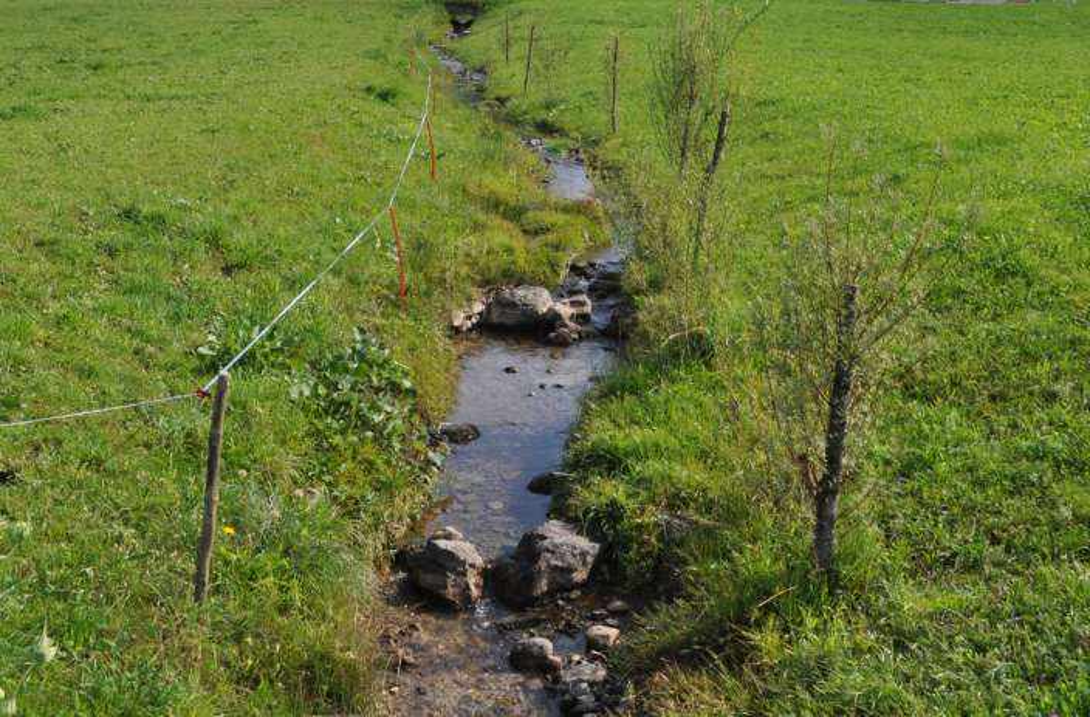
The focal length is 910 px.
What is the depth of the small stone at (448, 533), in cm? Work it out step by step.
Opposite edges: (431, 535), (464, 536)
Actual size ≈ 37.2 cm
Size in pixels = sqrt((464 - 431)^2 + (536 - 535)^2) = 33 px
Depth = focal length * actual size / size in pixels = 910 * 37.2 / 33 = 1025.8 cm
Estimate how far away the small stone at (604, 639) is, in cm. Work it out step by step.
Opposite edges: (585, 636), (620, 636)
Actual size ≈ 33.0 cm
Size in pixels = 620 - 585 = 35 px
Depth = focal length * actual size / size in pixels = 910 * 33.0 / 35 = 858.0 cm
